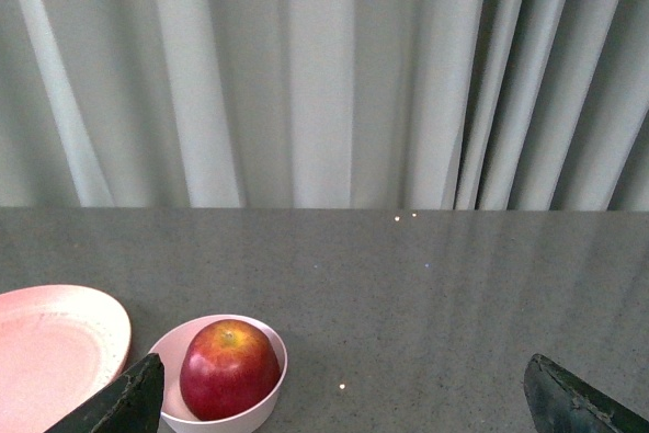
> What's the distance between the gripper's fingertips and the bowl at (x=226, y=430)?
0.268 m
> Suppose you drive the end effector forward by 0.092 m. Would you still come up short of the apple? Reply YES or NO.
YES
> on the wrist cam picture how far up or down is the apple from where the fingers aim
down 0.167 m
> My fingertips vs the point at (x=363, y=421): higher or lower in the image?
higher
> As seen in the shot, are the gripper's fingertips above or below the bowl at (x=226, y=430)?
above
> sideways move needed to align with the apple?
left 0.068 m
